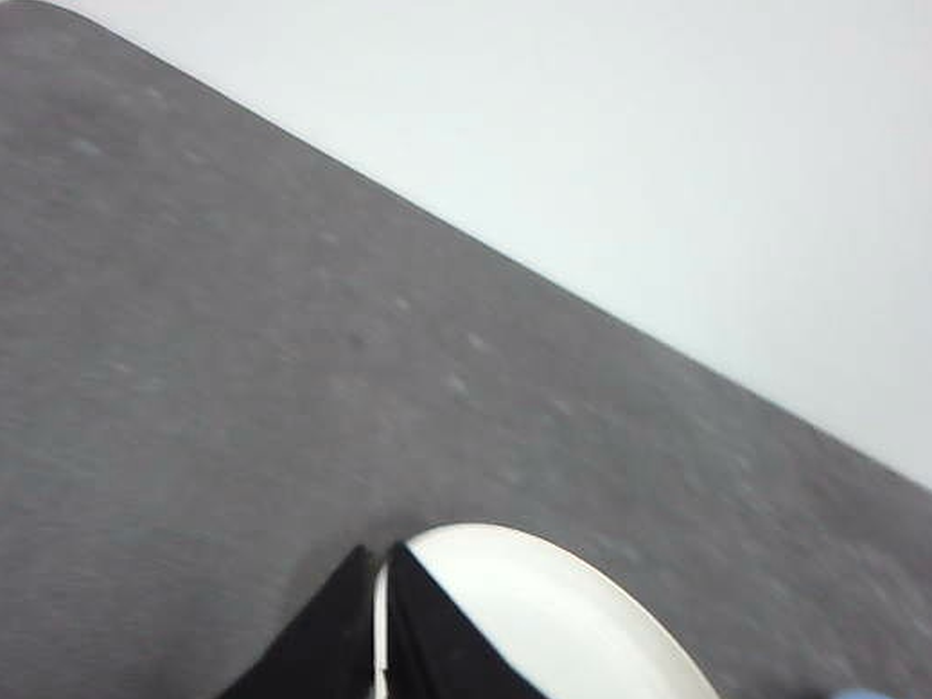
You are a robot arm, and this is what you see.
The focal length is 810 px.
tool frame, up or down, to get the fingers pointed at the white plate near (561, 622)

down

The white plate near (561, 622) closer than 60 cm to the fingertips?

yes

